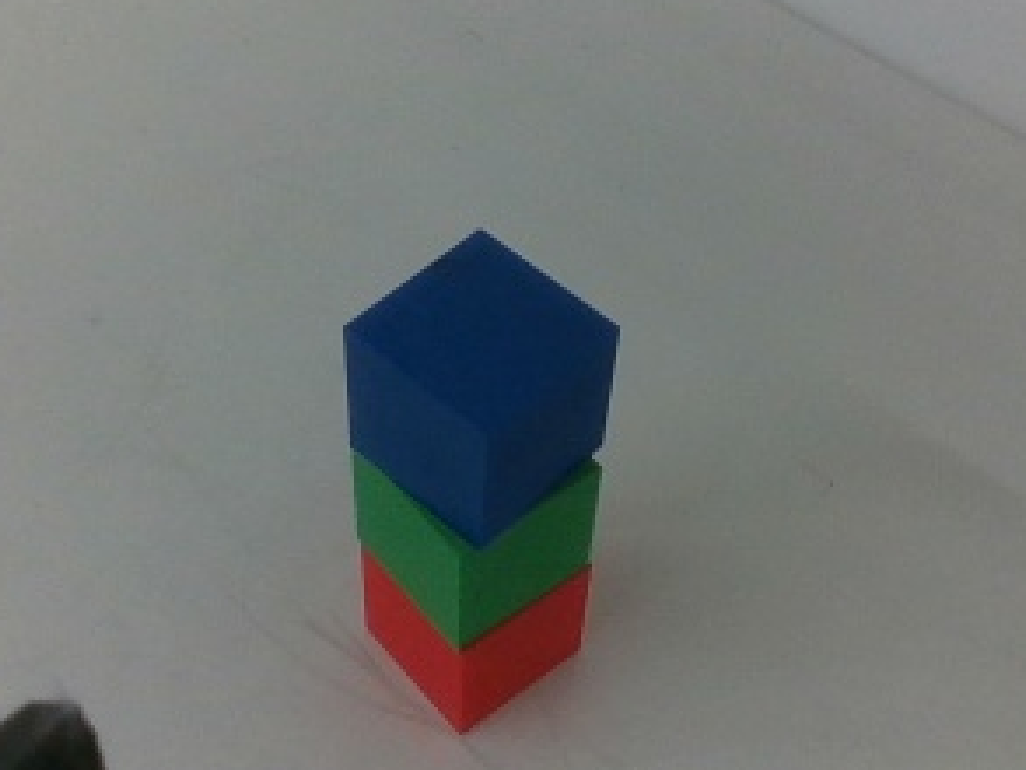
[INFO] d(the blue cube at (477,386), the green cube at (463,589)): 2.9 inches
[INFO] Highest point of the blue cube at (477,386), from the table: 6.0 inches
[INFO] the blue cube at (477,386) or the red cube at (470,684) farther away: the red cube
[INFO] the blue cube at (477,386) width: 2.7 inches
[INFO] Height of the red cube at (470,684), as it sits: 1.7 inches
